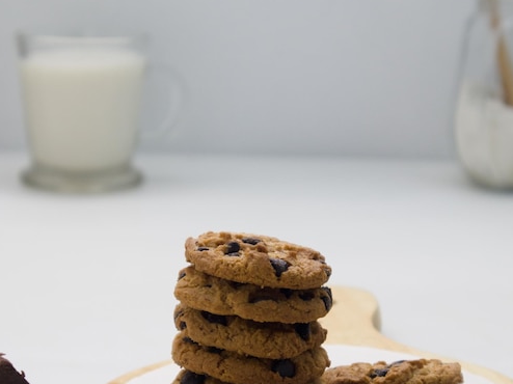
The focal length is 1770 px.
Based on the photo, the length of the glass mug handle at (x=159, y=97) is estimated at 6 cm.
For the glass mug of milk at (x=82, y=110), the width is 11 cm.
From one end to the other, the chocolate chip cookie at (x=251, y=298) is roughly 6 cm.
